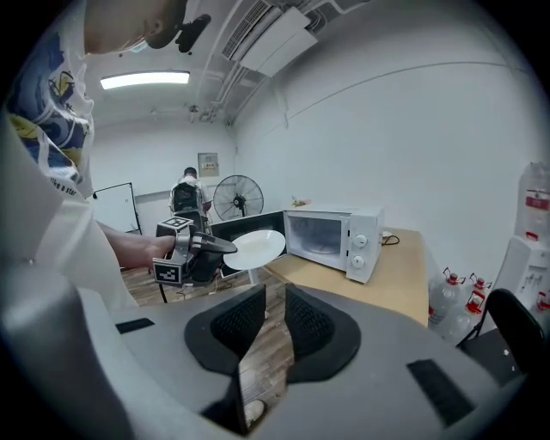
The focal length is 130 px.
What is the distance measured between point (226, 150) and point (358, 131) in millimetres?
2695

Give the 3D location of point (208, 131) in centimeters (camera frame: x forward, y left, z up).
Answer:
(238.1, 149.8, 195.1)

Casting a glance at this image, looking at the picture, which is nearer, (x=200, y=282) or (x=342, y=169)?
(x=200, y=282)

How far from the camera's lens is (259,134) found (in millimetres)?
2001

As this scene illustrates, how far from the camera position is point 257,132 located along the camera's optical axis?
80.44 inches

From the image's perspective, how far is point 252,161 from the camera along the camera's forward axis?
231.4 cm

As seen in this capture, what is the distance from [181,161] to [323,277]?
3022mm

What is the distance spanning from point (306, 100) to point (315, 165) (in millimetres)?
837

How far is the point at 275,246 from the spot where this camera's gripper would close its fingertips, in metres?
0.187

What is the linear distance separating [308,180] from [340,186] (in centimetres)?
39.7

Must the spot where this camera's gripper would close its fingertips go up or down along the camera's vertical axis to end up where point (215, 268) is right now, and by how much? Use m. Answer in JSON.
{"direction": "down", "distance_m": 0.055}

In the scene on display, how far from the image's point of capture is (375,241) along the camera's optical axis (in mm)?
343

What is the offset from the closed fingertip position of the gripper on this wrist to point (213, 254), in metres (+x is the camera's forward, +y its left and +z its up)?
(0.174, 0.138, -0.029)

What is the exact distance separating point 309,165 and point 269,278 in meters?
1.489

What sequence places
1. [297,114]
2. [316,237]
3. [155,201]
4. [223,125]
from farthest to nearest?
[223,125]
[155,201]
[297,114]
[316,237]

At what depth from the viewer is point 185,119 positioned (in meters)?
2.028

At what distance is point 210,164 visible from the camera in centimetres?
251.3

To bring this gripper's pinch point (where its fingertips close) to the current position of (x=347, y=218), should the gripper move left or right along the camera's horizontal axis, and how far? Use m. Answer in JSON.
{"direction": "right", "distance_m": 0.250}

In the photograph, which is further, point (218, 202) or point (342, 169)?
point (218, 202)

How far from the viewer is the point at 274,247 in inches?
11.50

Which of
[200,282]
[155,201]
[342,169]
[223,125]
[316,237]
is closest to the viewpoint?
[200,282]

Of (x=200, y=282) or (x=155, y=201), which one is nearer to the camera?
(x=200, y=282)

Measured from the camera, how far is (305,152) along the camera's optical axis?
1407mm

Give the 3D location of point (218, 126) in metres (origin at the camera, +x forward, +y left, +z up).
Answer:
(2.491, 1.319, 2.148)

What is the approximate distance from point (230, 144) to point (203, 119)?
859 mm

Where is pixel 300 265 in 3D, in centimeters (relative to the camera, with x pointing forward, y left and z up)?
(56.4, -11.1, -21.0)

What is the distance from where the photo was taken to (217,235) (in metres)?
0.487
